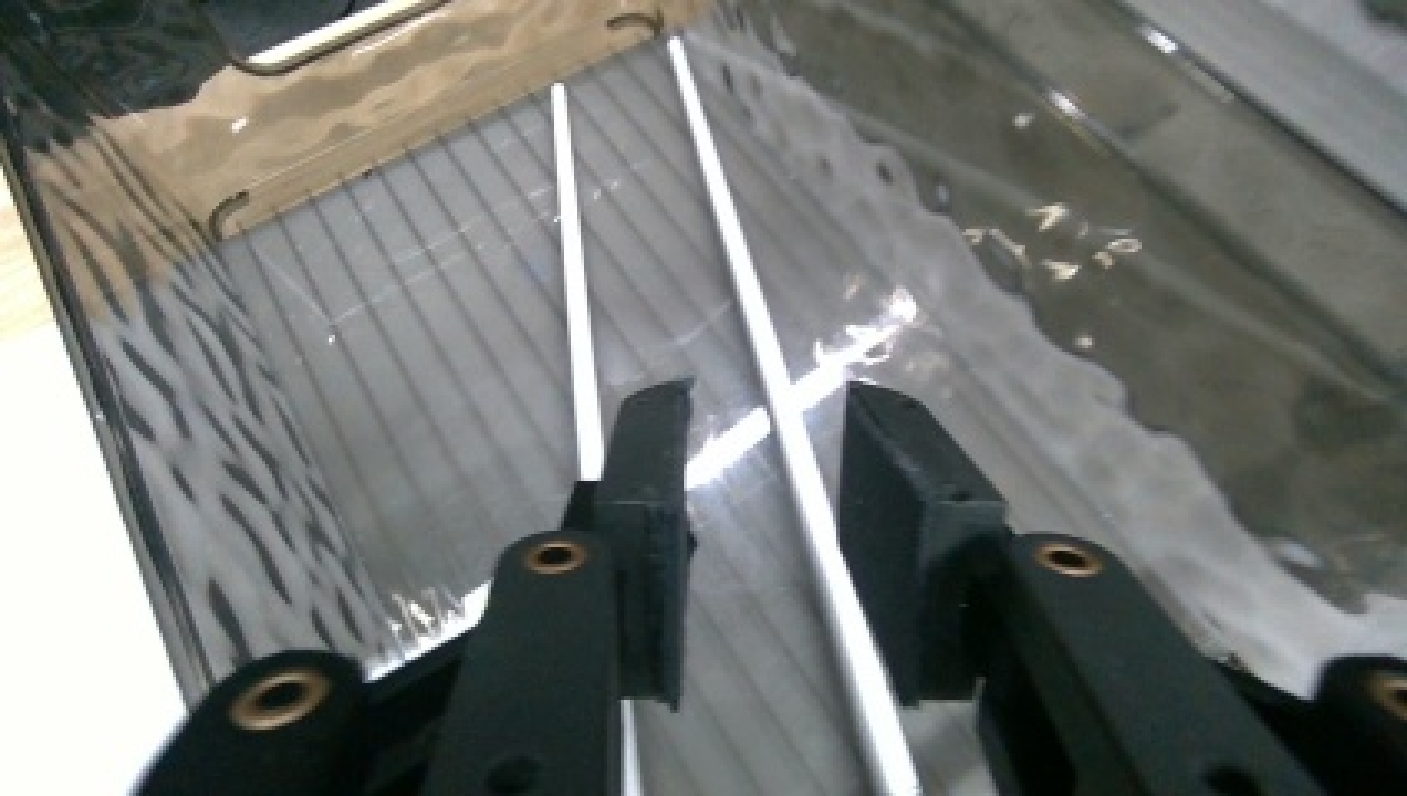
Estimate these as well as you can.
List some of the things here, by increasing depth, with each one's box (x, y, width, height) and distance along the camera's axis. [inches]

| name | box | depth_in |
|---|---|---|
| white rod | [667, 36, 252, 760] | 5.8 |
| white rod | [551, 83, 93, 713] | 7.1 |

